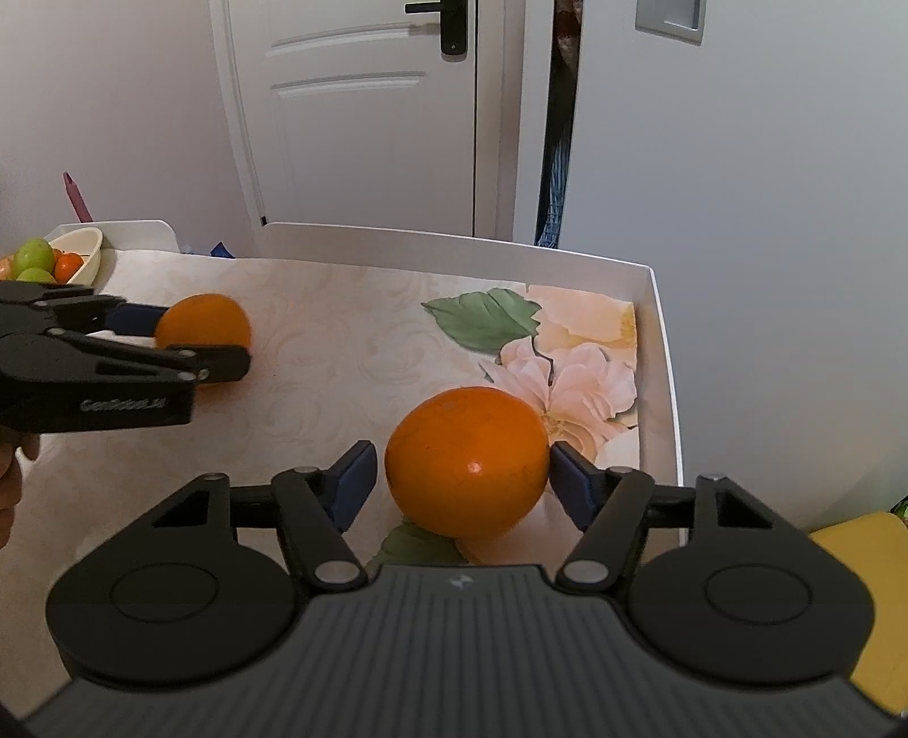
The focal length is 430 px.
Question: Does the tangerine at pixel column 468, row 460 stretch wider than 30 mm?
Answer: Yep

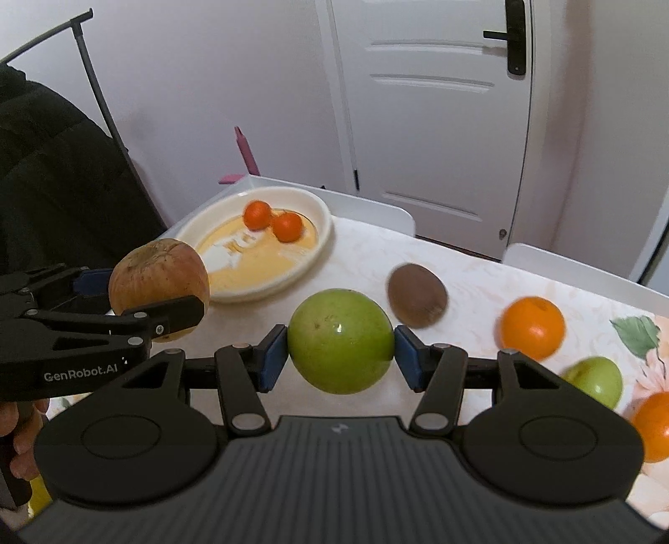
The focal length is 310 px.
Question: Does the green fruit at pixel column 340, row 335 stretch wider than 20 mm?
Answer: Yep

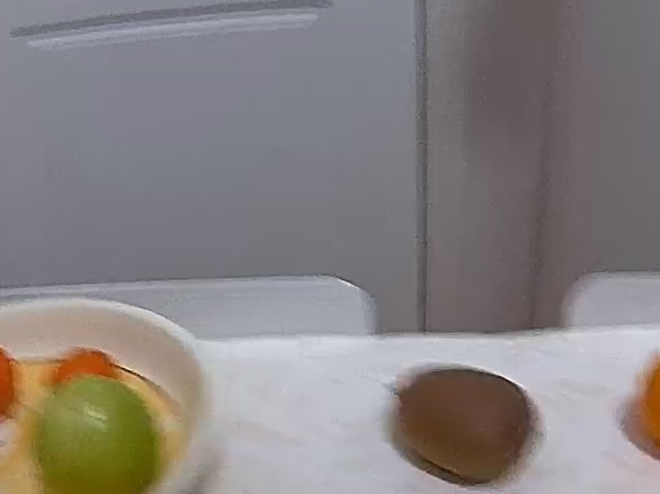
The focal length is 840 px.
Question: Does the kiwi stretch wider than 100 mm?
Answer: Nope

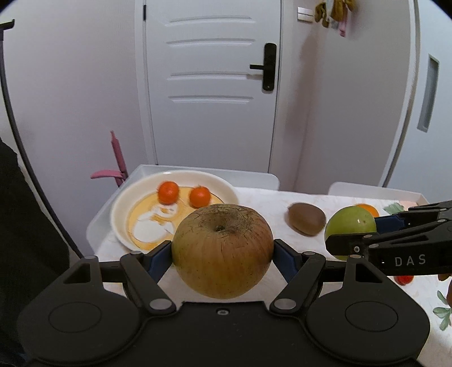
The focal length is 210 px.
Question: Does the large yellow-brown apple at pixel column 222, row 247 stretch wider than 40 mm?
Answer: Yep

